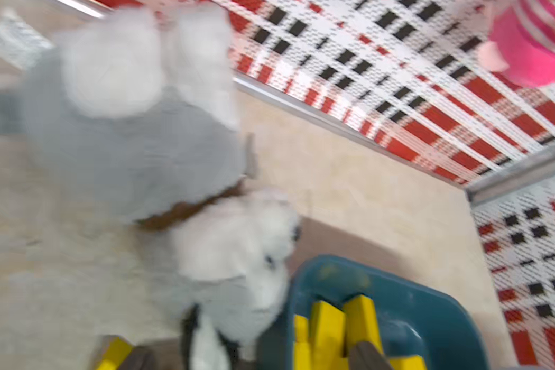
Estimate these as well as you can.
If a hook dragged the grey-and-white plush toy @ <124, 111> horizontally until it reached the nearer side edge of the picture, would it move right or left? left
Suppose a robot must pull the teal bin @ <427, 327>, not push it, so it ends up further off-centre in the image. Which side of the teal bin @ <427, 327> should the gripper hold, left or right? right
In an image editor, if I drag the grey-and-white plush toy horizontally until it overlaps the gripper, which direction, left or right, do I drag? right
